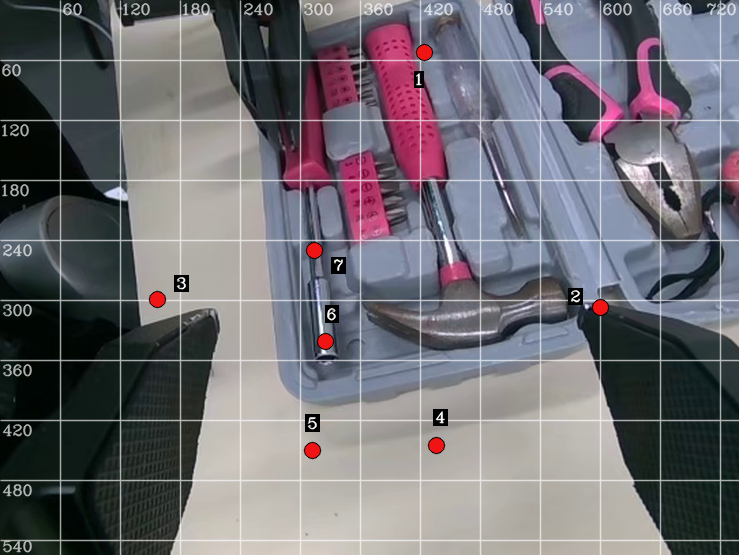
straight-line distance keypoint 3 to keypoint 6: 98 millimetres
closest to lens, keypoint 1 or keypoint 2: Keypoint 2
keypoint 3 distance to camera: 254 millimetres
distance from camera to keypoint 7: 228 millimetres
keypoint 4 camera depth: 202 millimetres
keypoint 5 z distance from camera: 212 millimetres
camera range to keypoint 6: 209 millimetres
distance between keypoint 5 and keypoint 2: 145 millimetres
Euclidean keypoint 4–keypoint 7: 93 millimetres
